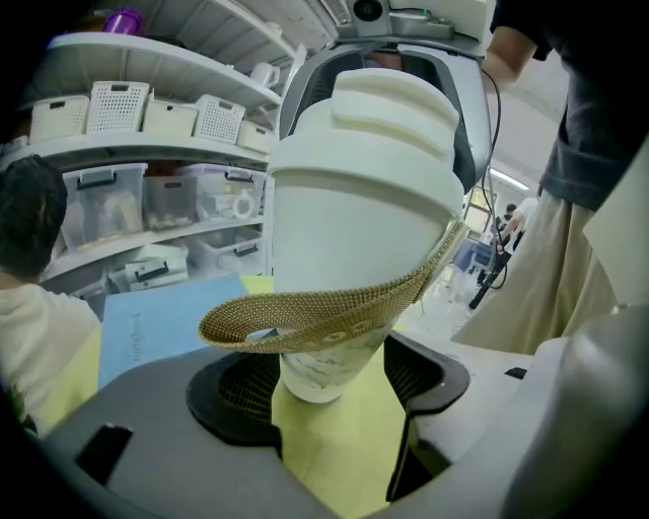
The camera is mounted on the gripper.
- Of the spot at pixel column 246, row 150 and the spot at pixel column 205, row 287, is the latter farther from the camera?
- Nope
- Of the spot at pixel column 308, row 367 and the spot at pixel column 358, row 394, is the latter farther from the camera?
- Yep
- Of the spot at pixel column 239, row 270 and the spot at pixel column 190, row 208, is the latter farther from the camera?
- Nope
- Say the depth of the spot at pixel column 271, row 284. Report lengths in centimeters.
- About 27.8 centimetres
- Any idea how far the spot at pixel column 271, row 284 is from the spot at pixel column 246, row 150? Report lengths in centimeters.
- About 90.0 centimetres
